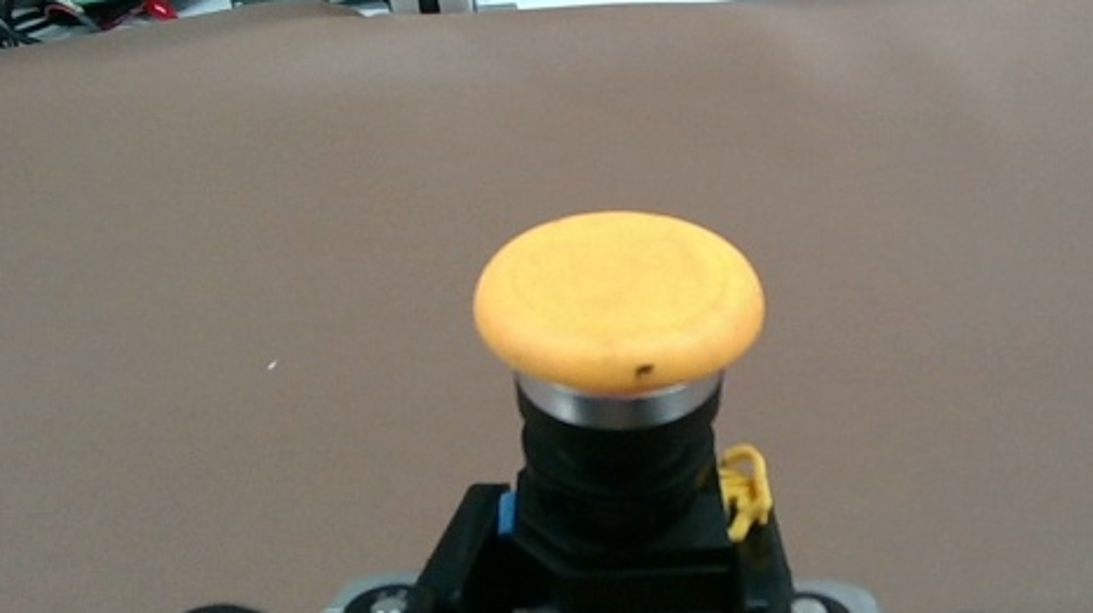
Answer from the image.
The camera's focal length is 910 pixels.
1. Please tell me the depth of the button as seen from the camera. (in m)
0.111
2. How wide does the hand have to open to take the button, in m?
0.038
